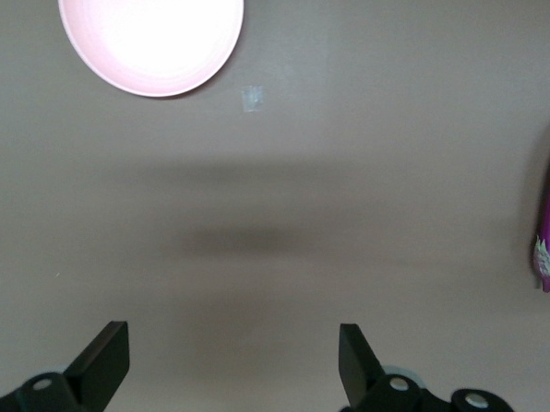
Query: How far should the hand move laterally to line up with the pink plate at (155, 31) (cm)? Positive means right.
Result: -10.7
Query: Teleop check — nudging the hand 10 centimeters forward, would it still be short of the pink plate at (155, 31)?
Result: yes
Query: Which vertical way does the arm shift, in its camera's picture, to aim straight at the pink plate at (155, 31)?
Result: up
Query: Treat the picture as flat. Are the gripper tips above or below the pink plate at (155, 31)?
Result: below
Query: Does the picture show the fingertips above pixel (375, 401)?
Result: yes
